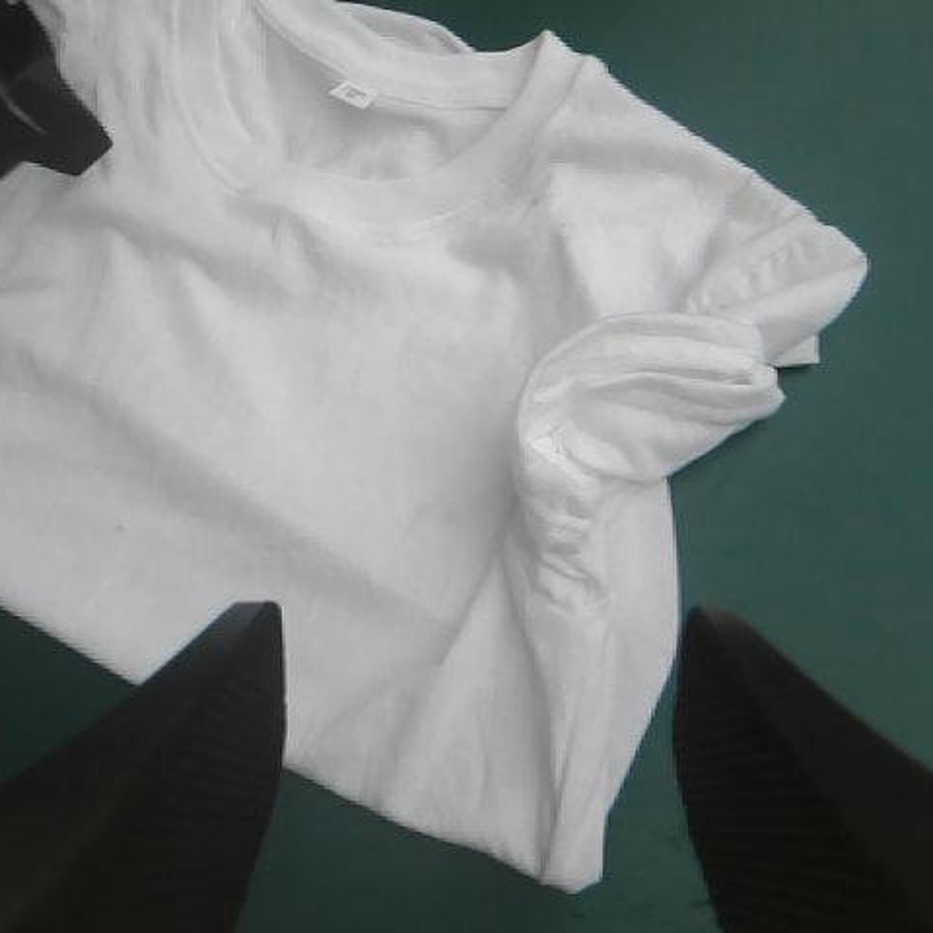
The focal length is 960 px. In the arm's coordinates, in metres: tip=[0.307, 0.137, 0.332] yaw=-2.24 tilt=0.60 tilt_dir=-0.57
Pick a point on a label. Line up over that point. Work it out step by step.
Label: pixel (352, 90)
Spot straight below the gripper: (514, 662)
Error right in the picture ≈ -0.071 m
Error up in the picture ≈ 0.235 m
Picture right, in the arm's axes = (cos(yaw), sin(yaw)) = (cos(-2.24), sin(-2.24)) = (-0.620, -0.784)
Picture up, in the arm's axes = (-sin(yaw), cos(yaw)) = (0.784, -0.620)
Move = error right × picture right + error up × picture up = -0.071 × (-0.620, -0.784) + 0.235 × (0.784, -0.620) = (0.228, -0.090) m
Target = tip + move = (0.307, 0.137) + (0.228, -0.090) = (0.535, 0.047) m
Distance to move = √(0.228² + (-0.090)²) = 0.245 m
Lined up before moving (within 0.02 m)? 0.245 ≥ 0.02, so no
